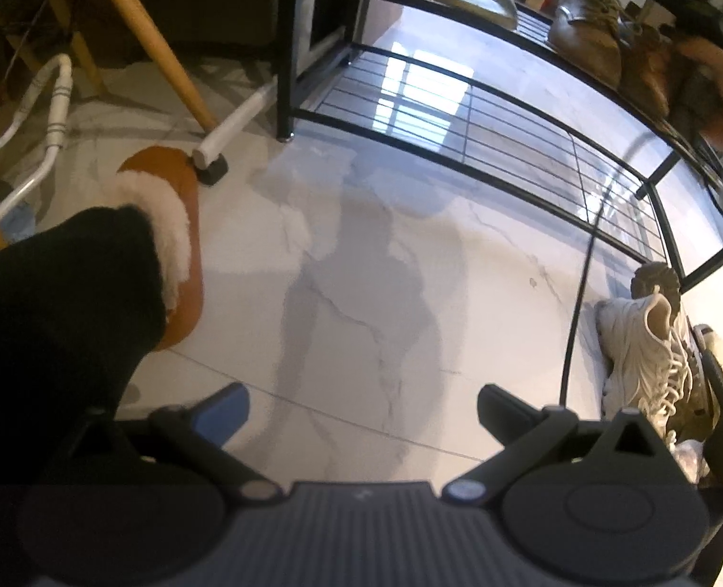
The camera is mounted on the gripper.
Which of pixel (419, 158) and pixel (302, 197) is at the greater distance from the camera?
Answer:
pixel (419, 158)
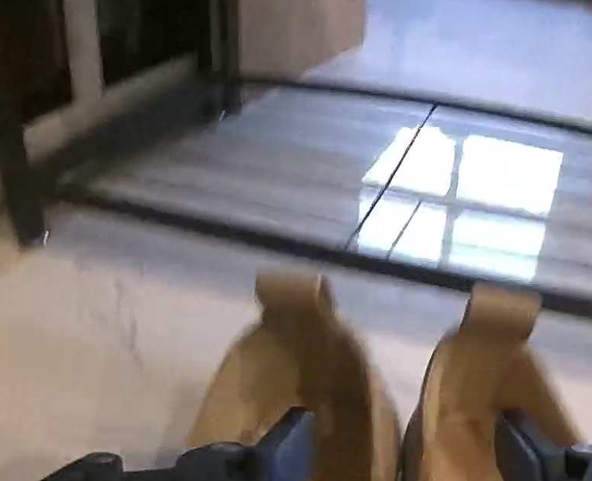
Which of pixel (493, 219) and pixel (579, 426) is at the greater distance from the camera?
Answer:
pixel (493, 219)
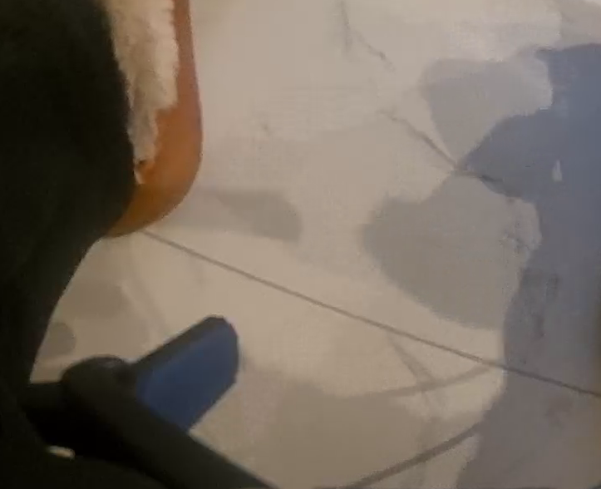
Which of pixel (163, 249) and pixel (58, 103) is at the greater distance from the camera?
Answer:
pixel (163, 249)
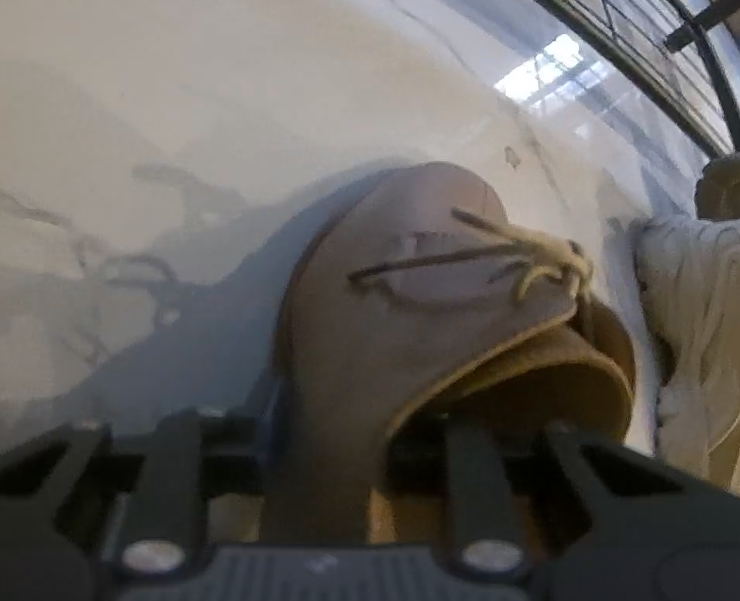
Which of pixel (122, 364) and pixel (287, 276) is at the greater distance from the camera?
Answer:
pixel (287, 276)
